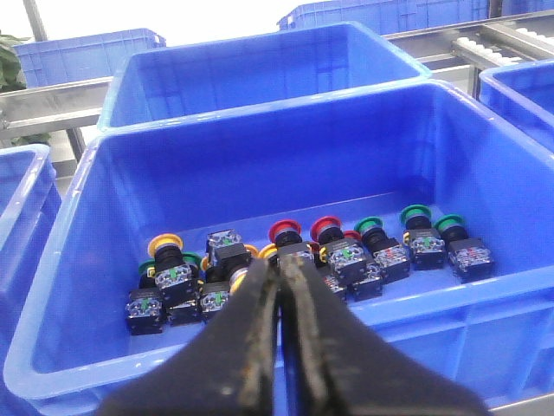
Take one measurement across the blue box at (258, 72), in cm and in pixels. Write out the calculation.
Real size ~ 43.2 cm
Edge pixels: (107, 93), (404, 52)
Apparent size = sqrt((404 - 107)**2 + (93 - 52)**2) = 300 px
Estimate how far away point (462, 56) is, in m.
1.171
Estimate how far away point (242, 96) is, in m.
0.823
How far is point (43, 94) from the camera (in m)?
1.086
